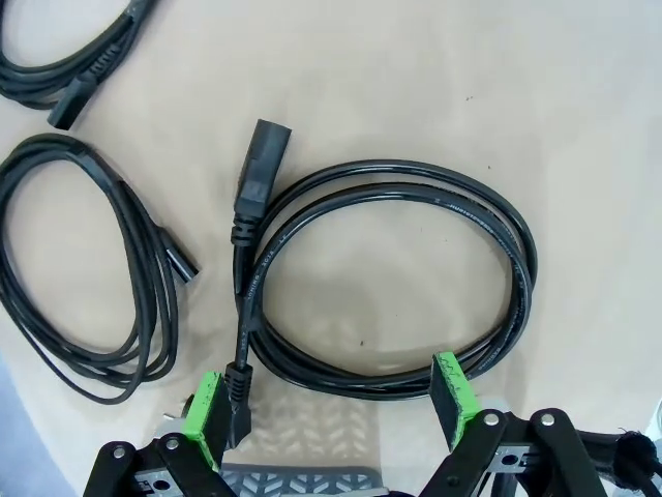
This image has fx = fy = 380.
For this image, determine the depth of the chunky plug located at (261,167).
About 162 mm from the camera.

Compared with point (427,199), is point (63,332) farther from the camera? (yes/no)
yes

Please determine how far apart point (506,281) and the chunky plug located at (261,167) are.
It comes to 147 mm.

Verify: point (119,110) has smaller depth from the camera than point (117,405). (yes/no)
yes

Can you measure point (63,332) to point (427,199)?
My estimate is 252 mm.

Let me know the depth of point (389,239).
About 192 mm.

What's the 3D distance point (117,405) to point (389,239)?
Straight line: 226 mm.

Next, the distance between point (119,110) and point (39,101).
Roughly 63 mm in a straight line.

